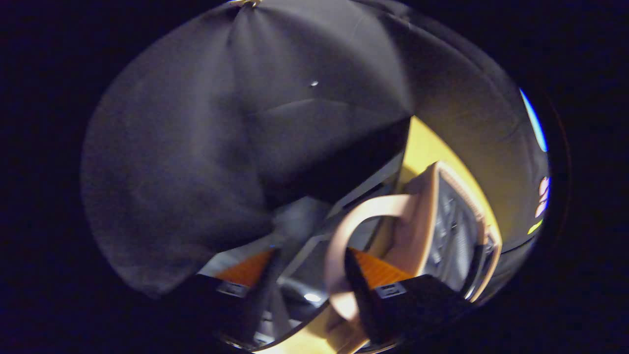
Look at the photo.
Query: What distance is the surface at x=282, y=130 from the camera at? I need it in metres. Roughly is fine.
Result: 0.33 m
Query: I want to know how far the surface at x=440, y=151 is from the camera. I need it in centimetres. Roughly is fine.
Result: 34 cm
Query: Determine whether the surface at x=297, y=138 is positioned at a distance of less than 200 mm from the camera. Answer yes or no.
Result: no
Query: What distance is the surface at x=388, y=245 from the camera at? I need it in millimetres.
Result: 176 mm
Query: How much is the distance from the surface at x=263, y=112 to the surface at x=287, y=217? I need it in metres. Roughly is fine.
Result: 0.67 m
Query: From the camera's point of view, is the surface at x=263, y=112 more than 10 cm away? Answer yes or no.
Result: yes
